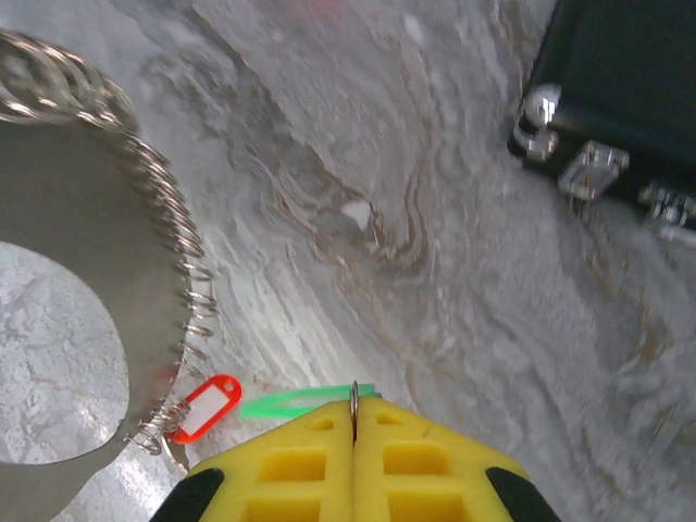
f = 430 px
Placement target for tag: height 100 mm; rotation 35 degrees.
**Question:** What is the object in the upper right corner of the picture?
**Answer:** It is a black case with silver metal latches and corner fittings.

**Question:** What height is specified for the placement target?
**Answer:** 100 mm

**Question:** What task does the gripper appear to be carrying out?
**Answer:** Handling key tags and metal rings

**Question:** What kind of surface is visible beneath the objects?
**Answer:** The surface is grey, marble-patterned stone or a similar material with brown and white veining.

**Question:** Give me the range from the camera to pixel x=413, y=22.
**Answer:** It's roughly 0.357 m from the lens.

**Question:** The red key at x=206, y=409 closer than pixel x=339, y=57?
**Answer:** yes

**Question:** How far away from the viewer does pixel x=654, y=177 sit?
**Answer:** About 0.247 m from the camera.

